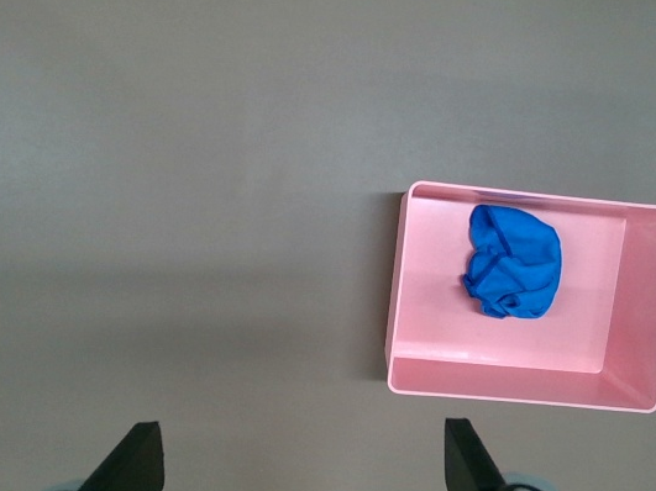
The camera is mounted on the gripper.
(1) So how far is the point at (598, 400) from the point at (610, 347), in cm? A rough figure will do.
Solution: 10 centimetres
(2) What's the z-distance of the pink bin seen at (507, 380) from the camera, in cm? A rough figure will do.
Solution: 60 centimetres
(3) Camera distance of the point at (610, 347), in cm? A rough figure will do.
Solution: 64 centimetres
(4) In three-dimensional space, how far apart are the pink bin seen at (507, 380) and the point at (305, 175), in cm? A rough figure will do.
Solution: 37 centimetres
(5) Find the depth of the point at (635, 454). [cm] A rough figure will do.
Solution: 66 centimetres
